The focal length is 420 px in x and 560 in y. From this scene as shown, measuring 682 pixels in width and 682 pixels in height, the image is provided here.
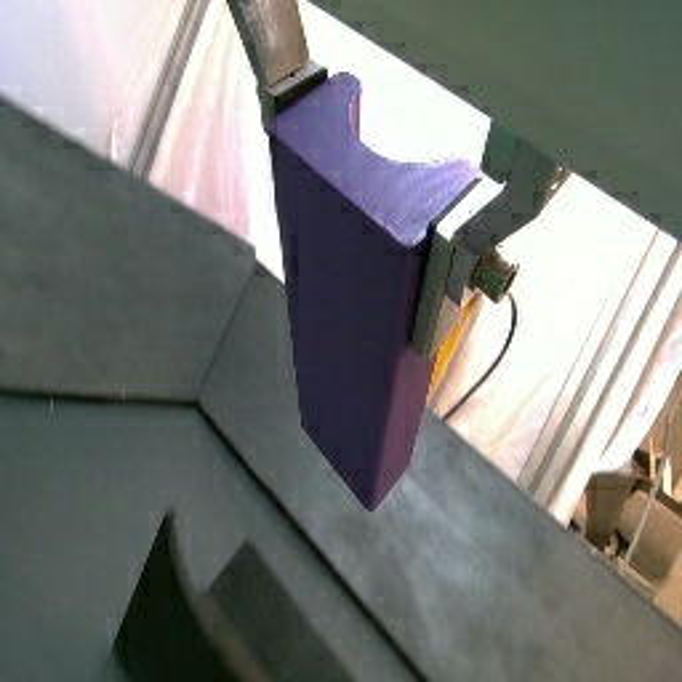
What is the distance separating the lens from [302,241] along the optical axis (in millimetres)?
145

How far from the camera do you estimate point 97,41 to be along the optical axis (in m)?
0.882

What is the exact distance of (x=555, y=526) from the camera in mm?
462

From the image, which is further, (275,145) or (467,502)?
(467,502)

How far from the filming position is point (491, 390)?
601mm

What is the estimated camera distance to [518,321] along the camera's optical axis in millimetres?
595

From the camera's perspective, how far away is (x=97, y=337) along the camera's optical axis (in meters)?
0.428

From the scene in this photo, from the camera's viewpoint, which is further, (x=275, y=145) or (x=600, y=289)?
(x=600, y=289)

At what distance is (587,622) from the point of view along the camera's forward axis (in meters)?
0.409

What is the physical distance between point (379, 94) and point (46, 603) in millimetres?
720

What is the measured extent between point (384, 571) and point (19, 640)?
308 millimetres

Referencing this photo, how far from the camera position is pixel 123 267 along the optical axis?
467 millimetres

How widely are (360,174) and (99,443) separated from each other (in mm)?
359

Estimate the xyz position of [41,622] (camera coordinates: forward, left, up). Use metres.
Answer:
(0.237, 0.167, -0.119)

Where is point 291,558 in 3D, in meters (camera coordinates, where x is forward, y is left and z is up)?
(0.420, 0.042, -0.162)

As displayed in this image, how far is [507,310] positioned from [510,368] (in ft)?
0.214

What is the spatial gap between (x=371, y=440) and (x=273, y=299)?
0.478m

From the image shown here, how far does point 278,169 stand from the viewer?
5.34 inches

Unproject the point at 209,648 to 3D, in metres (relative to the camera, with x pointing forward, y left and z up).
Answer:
(0.216, 0.065, -0.120)

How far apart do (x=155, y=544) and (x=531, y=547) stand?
1.271ft

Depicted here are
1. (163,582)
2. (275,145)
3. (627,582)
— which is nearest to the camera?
(275,145)

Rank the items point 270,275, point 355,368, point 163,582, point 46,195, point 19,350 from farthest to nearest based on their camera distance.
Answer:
1. point 270,275
2. point 46,195
3. point 19,350
4. point 163,582
5. point 355,368

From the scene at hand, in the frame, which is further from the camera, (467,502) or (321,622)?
(467,502)
